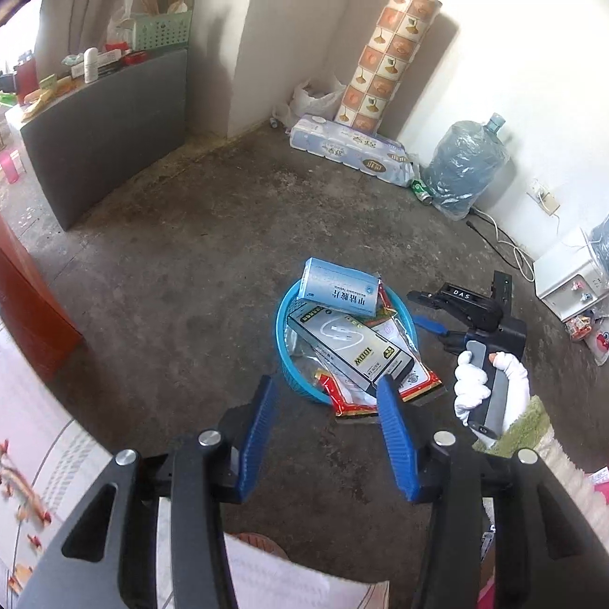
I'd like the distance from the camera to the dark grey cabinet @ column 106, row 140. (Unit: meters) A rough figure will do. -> 0.53 m.
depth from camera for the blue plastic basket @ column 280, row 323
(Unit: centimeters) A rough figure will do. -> 45 cm.
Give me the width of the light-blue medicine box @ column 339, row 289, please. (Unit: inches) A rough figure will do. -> 3 in.
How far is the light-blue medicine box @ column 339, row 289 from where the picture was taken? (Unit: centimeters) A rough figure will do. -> 48 cm.
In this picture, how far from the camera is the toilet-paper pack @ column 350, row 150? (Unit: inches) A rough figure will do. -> 38 in.
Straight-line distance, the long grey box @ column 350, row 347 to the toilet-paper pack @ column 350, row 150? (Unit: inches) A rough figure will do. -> 34 in.
